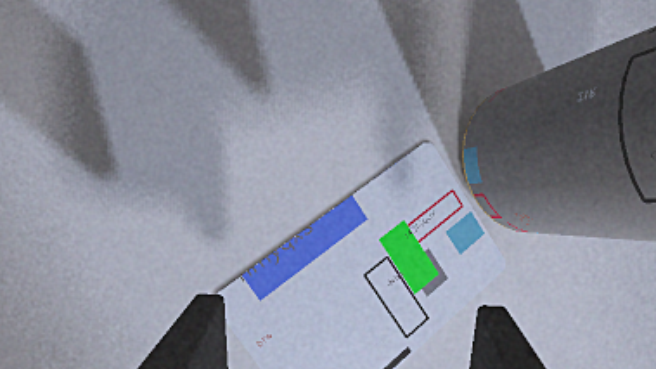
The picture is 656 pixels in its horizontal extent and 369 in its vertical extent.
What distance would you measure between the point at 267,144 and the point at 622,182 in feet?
0.309

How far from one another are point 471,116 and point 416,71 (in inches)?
0.97

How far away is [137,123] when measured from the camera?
0.419ft

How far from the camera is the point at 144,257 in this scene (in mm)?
126

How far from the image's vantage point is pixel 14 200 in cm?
11.9

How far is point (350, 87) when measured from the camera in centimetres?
14.4

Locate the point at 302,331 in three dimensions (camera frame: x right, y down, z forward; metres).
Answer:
(-0.008, 0.044, 0.135)

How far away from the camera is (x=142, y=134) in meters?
0.128

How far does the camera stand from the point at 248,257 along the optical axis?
5.24 inches

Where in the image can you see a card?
(362, 288)

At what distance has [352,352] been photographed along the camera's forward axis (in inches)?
5.46

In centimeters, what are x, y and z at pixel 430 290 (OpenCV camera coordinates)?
(3.4, 3.5, 14.7)

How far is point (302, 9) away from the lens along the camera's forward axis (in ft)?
0.464
